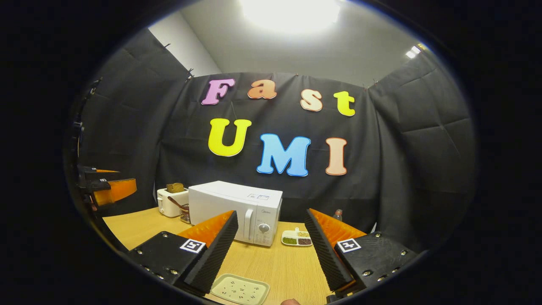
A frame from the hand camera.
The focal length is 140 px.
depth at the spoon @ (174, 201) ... 50 cm.
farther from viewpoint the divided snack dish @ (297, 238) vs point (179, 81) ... Point (179, 81).
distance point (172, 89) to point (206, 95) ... 47 cm.
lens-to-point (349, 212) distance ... 76 cm.
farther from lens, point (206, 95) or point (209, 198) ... Point (206, 95).
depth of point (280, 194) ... 65 cm.
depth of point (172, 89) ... 96 cm.
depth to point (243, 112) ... 97 cm.
